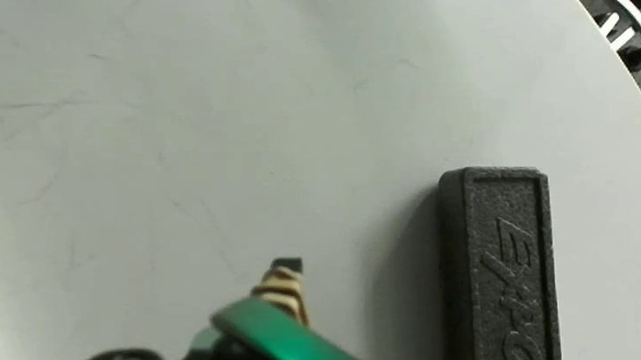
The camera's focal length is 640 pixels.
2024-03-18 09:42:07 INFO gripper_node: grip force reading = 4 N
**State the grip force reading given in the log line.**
The grip force reading is 4 N.

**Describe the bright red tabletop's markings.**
The tabletop is pale grey, with faint scuffs.

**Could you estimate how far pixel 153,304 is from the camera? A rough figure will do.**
About 30 cm.

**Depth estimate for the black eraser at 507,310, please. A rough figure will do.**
About 31 cm.

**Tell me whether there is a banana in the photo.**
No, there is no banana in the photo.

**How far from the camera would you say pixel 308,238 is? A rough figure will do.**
About 32 cm.

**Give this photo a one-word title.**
Eraser

